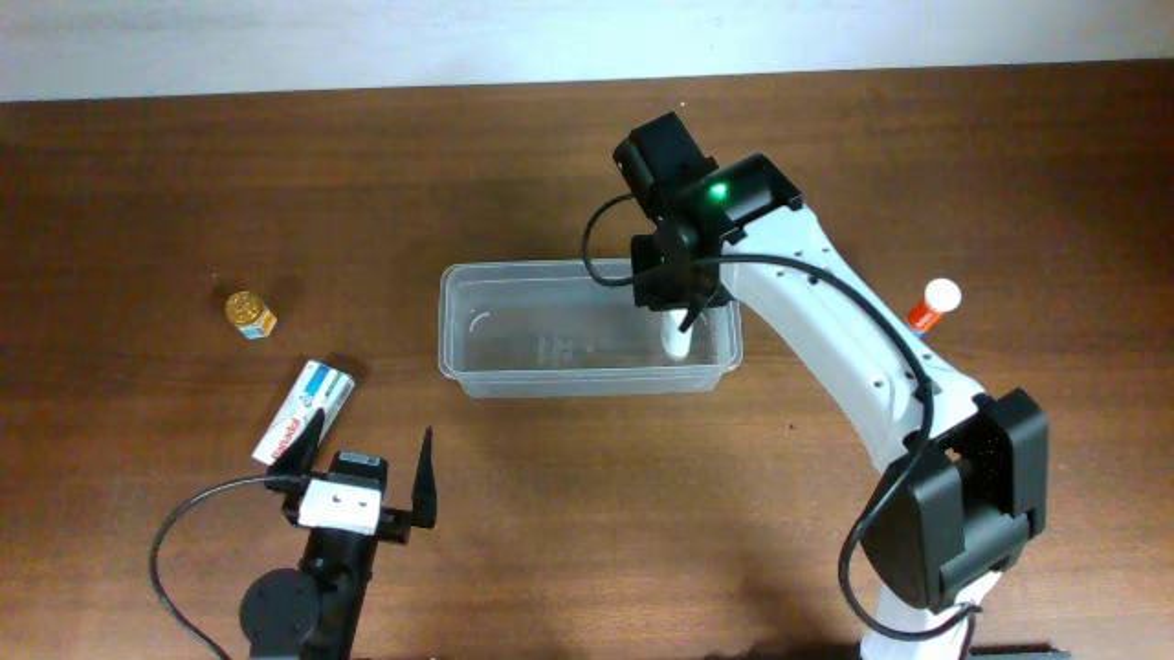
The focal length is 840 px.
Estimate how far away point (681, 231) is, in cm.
56.8
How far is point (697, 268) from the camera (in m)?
0.637
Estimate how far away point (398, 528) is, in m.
0.693
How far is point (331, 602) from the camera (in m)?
0.621
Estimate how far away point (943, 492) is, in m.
0.446
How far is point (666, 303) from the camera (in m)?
0.738
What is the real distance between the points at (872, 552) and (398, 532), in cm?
38.1
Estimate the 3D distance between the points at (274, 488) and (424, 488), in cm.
12.6
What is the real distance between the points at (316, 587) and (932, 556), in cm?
41.3
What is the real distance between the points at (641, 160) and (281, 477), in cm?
39.2
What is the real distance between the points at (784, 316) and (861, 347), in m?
0.059
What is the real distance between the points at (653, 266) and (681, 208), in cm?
16.4
